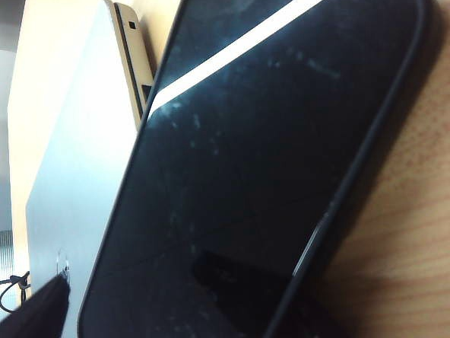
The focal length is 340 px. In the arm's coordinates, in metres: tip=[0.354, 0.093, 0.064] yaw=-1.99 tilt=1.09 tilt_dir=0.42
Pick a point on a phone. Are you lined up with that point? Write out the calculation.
Phone: pixel (286, 69)
Going straight down, the gripper lands at: (198, 285)
Error right in the image ≈ 0.028 m
Error up in the image ≈ 0.057 m
Image right, in the arm's axes = (cos(yaw), sin(yaw)) = (cos(-1.99), sin(-1.99)) = (-0.407, -0.913)
Image up, in the arm's axes = (-sin(yaw), cos(yaw)) = (0.913, -0.407)
Move = error right · image right + error up · image up = 0.028 · (-0.407, -0.913) + 0.057 · (0.913, -0.407) = (0.041, -0.049) m
Target = tip + move = (0.354, 0.093) + (0.041, -0.049) = (0.395, 0.044) m
Distance to move = √(0.041² + (-0.049)²) = 0.064 m
Lined up (within 0.02 m)? 0.064 ≥ 0.02, so no
